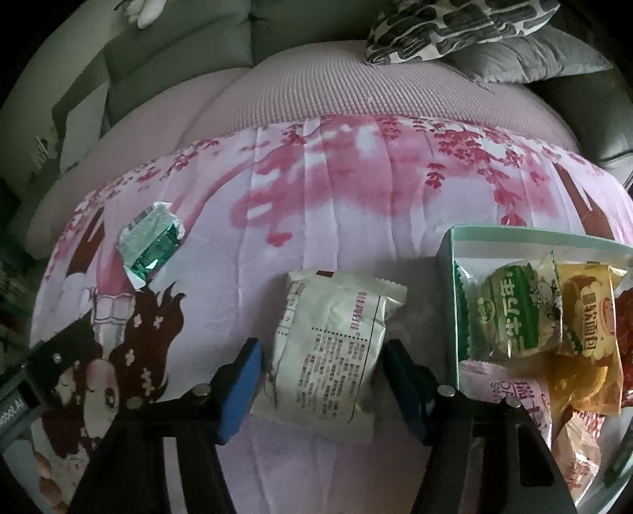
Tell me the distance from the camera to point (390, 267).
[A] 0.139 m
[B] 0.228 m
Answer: [A]
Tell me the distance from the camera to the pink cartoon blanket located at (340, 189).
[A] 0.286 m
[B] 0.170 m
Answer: [B]
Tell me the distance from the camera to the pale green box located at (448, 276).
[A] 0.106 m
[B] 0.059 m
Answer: [A]
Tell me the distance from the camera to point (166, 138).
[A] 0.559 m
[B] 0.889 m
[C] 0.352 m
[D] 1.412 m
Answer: [C]
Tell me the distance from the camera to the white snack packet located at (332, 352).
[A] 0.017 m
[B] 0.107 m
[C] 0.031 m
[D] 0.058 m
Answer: [B]
